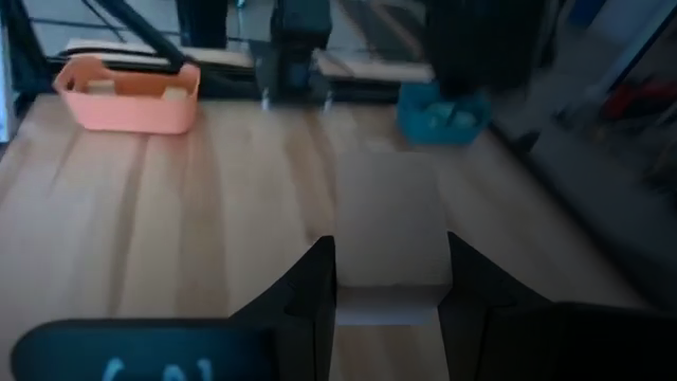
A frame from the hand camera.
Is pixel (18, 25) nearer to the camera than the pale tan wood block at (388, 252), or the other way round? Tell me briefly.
The pale tan wood block at (388, 252).
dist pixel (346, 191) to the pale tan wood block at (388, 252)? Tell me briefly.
0.9 inches or so.
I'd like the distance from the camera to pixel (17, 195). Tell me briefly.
13.9 inches, roughly.
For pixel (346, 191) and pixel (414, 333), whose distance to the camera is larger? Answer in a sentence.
It would be pixel (414, 333).
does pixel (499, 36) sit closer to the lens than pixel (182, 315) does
yes
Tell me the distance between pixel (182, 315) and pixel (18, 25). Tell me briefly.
Approximately 16.8 inches.
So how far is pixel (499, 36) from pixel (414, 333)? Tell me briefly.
11.2 inches
